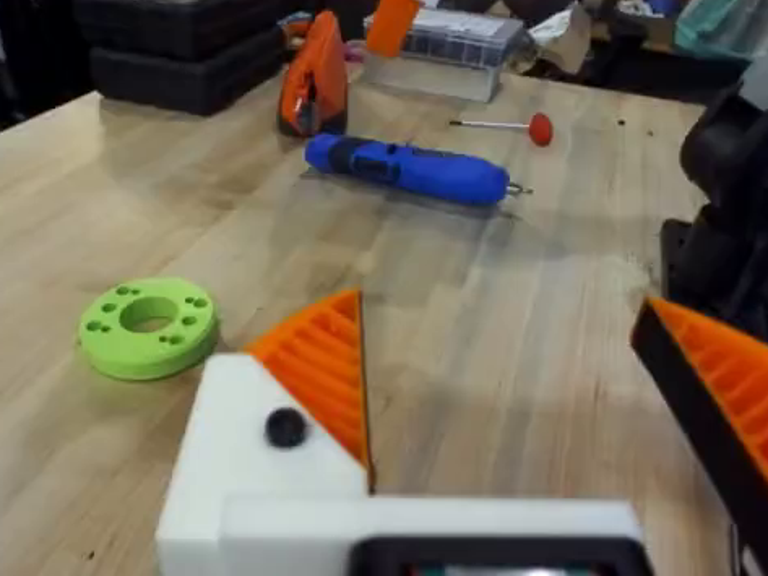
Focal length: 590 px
Please report the distance between the lens and the green disc at <148, 326>. Give it in centimeters.
41.6cm
Teleop here, how wide is the green disc at <148, 326> so I can set the jaws (centimeters)?
8.4cm
